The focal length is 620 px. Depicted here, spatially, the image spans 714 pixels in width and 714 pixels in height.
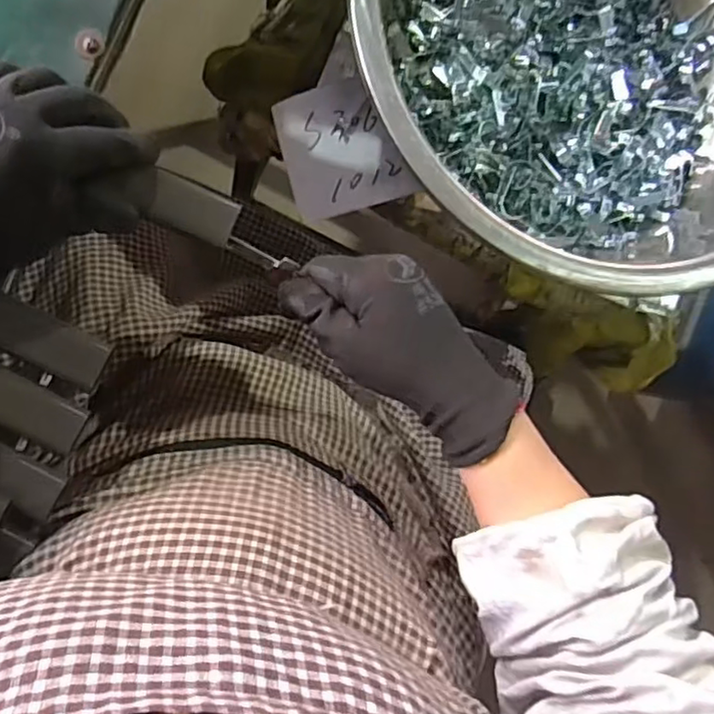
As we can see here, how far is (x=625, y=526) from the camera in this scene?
0.34m

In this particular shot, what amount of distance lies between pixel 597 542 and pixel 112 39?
1.227 feet

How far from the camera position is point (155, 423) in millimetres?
417

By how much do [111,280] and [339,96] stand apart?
0.23m

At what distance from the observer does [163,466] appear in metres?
0.36

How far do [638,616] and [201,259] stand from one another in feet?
1.54

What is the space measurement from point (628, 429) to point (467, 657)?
93.1 centimetres

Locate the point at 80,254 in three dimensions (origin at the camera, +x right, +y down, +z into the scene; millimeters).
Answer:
(-228, -84, 477)

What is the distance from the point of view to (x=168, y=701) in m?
0.17

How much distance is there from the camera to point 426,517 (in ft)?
1.56

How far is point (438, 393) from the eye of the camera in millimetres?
336

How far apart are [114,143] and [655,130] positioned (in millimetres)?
421

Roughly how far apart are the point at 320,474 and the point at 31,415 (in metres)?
0.18

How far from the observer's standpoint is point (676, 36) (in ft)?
1.80

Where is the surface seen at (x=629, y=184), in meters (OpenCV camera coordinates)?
(0.208, -0.137, 0.523)

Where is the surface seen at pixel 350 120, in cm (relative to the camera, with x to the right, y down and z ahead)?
(-0.9, -18.9, 49.5)

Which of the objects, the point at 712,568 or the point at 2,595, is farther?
the point at 712,568

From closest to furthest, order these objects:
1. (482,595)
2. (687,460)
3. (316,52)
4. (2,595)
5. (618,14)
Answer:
1. (2,595)
2. (482,595)
3. (316,52)
4. (618,14)
5. (687,460)

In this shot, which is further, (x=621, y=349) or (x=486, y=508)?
(x=621, y=349)

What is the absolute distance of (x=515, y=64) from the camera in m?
0.49

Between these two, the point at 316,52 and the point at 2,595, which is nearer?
the point at 2,595

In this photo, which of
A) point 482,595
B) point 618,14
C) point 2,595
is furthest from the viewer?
point 618,14

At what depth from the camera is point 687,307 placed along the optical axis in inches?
42.47
